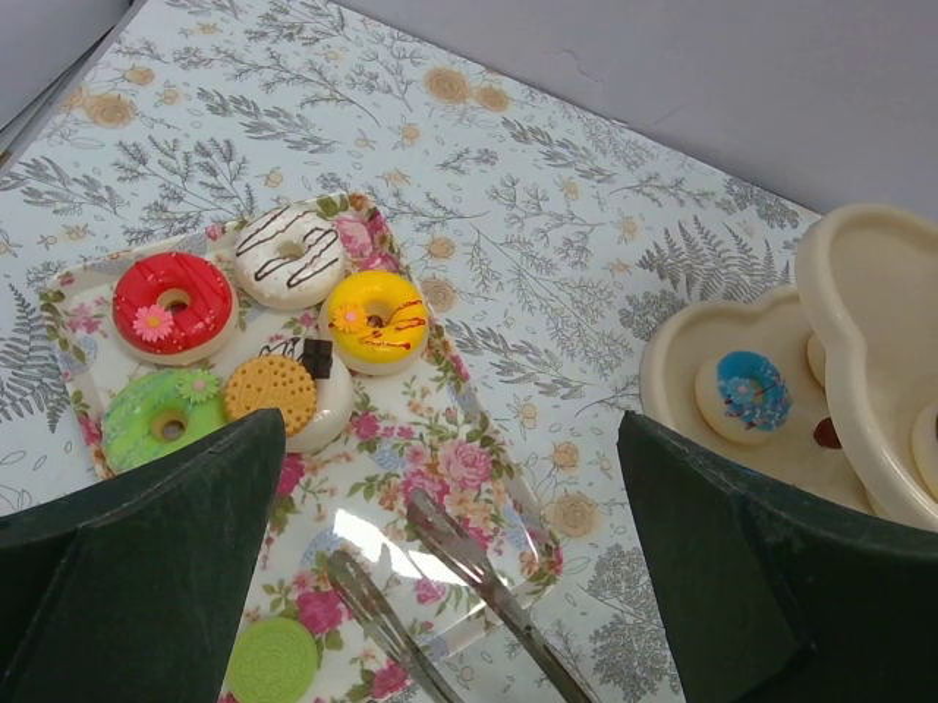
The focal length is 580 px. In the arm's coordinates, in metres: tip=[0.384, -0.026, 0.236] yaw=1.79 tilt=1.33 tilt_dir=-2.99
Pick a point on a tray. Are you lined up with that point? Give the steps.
Tray: at (418, 432)
Going straight down, the gripper lands at: (355, 535)
Gap right in the picture ~ 0.034 m
Gap up in the picture ~ 0.065 m
Picture right, in the arm's axes = (cos(yaw), sin(yaw)) = (cos(1.79), sin(1.79)) = (-0.217, 0.976)
Picture up, in the arm's axes = (-sin(yaw), cos(yaw)) = (-0.976, -0.217)
Move = gap right * picture right + gap up * picture up = 0.034 * (-0.217, 0.976) + 0.065 * (-0.976, -0.217) = (-0.071, 0.019) m
New position = tip + move = (0.384, -0.026) + (-0.071, 0.019) = (0.313, -0.007) m
Distance to move = sqrt((-0.071)**2 + 0.019**2) = 0.073 m
Lined up (within 0.02 m)? 0.073 >= 0.02, so no
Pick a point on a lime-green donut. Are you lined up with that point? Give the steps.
Lime-green donut: at (164, 402)
Going straight down, the gripper lands at: (355, 535)
Gap right in the picture ~ -0.110 m
Gap up in the picture ~ 0.059 m
Picture right, in the arm's axes = (cos(yaw), sin(yaw)) = (cos(1.79), sin(1.79)) = (-0.217, 0.976)
Picture up, in the arm's axes = (-sin(yaw), cos(yaw)) = (-0.976, -0.217)
Move = gap right * picture right + gap up * picture up = -0.110 * (-0.217, 0.976) + 0.059 * (-0.976, -0.217) = (-0.034, -0.120) m
New position = tip + move = (0.384, -0.026) + (-0.034, -0.120) = (0.350, -0.146) m
Distance to move = sqrt((-0.034)**2 + (-0.120)**2) = 0.125 m
Lined up (within 0.02 m)? 0.125 >= 0.02, so no
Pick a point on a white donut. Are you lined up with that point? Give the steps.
White donut: at (287, 252)
Going straight down, the gripper lands at: (355, 535)
Gap right in the picture ~ -0.060 m
Gap up in the picture ~ 0.168 m
Picture right, in the arm's axes = (cos(yaw), sin(yaw)) = (cos(1.79), sin(1.79)) = (-0.217, 0.976)
Picture up, in the arm's axes = (-sin(yaw), cos(yaw)) = (-0.976, -0.217)
Move = gap right * picture right + gap up * picture up = -0.060 * (-0.217, 0.976) + 0.168 * (-0.976, -0.217) = (-0.151, -0.095) m
New position = tip + move = (0.384, -0.026) + (-0.151, -0.095) = (0.233, -0.121) m
Distance to move = sqrt((-0.151)**2 + (-0.095)**2) = 0.178 m
Lined up (within 0.02 m)? 0.178 >= 0.02, so no
